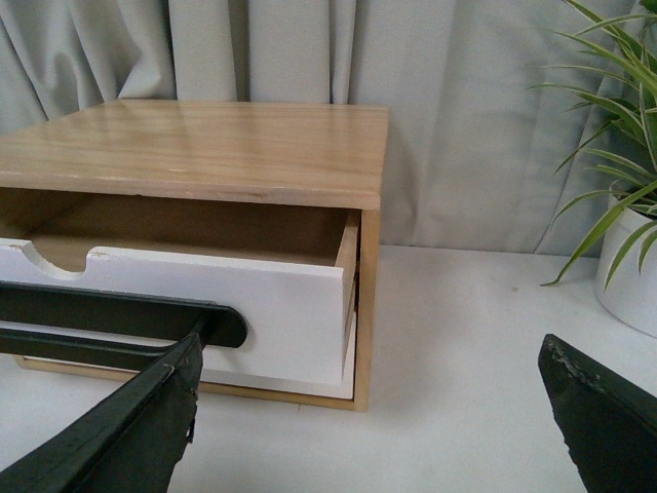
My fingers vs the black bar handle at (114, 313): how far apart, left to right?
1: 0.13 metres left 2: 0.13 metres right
1
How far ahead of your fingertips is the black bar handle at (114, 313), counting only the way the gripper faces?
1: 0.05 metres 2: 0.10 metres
2
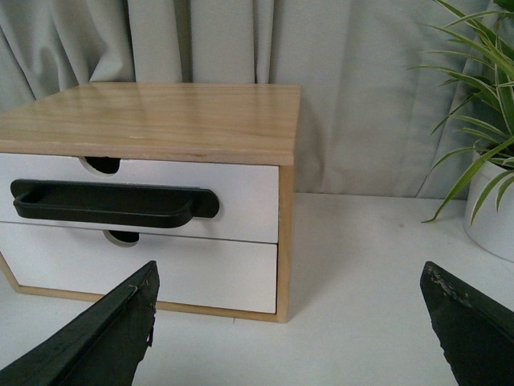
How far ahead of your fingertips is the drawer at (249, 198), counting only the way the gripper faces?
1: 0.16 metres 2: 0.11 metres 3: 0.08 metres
1
